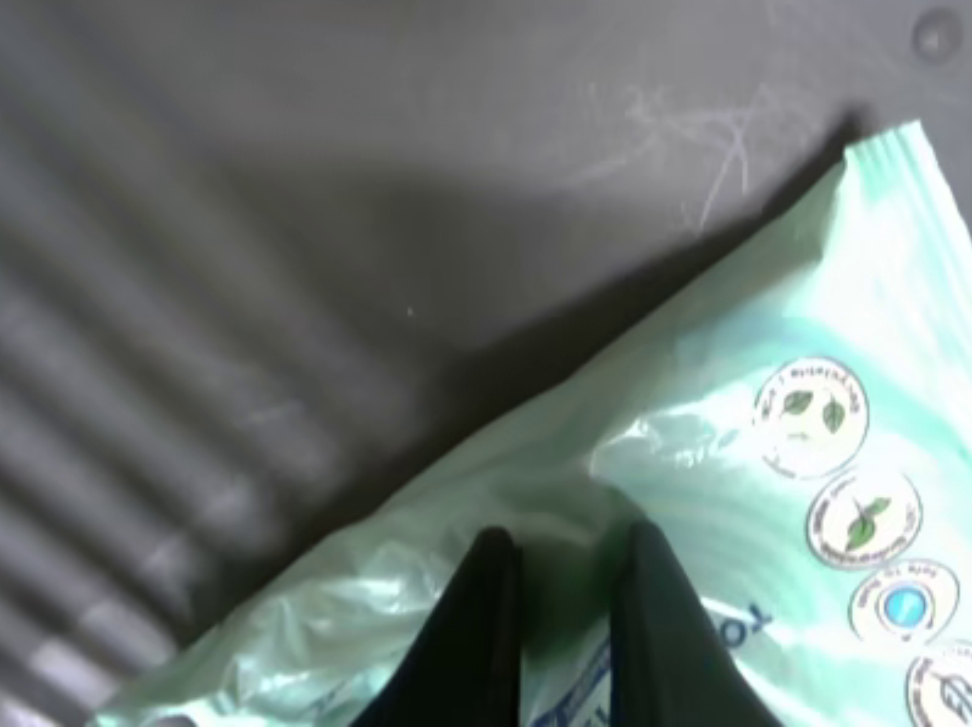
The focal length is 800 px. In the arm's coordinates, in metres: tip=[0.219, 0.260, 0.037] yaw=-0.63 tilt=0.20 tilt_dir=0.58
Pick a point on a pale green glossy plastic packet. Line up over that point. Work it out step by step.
Pale green glossy plastic packet: pixel (809, 420)
Spot straight below the gripper: (534, 488)
Error right in the picture ~ 0.033 m
Error up in the picture ~ 0.017 m
Picture right, in the arm's axes = (cos(yaw), sin(yaw)) = (cos(-0.63), sin(-0.63)) = (0.808, -0.589)
Picture up, in the arm's axes = (-sin(yaw), cos(yaw)) = (0.589, 0.808)
Move = error right * picture right + error up * picture up = 0.033 * (0.808, -0.589) + 0.017 * (0.589, 0.808) = (0.037, -0.006) m
New position = tip + move = (0.219, 0.260) + (0.037, -0.006) = (0.256, 0.254) m
Distance to move = sqrt(0.037**2 + (-0.006)**2) = 0.037 m
Already lined up (within 0.02 m)? 0.037 >= 0.02, so no
